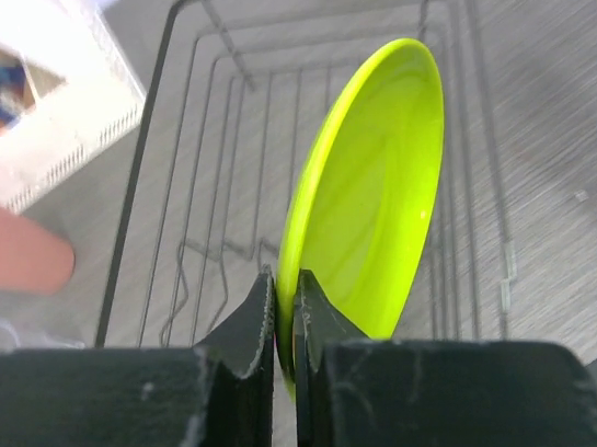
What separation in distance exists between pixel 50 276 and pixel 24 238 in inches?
2.17

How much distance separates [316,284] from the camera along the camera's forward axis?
126mm

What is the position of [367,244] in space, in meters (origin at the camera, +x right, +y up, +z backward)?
(0.035, -0.011, -0.219)

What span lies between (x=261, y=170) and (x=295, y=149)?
0.040 metres

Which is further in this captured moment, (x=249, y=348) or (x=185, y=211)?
(x=185, y=211)

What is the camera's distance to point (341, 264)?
0.668 feet

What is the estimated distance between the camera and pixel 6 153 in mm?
455

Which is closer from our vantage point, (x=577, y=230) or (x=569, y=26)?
(x=577, y=230)

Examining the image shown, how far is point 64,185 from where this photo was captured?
51.1 centimetres

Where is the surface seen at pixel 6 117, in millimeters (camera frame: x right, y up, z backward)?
(-338, 122, -493)

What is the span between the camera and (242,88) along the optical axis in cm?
48.1

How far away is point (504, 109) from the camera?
380 mm

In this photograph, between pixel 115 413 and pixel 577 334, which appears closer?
pixel 115 413

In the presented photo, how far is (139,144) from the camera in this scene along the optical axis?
480 millimetres

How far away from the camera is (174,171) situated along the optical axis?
468mm

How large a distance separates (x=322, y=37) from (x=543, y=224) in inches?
11.75

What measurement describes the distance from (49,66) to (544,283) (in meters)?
0.494
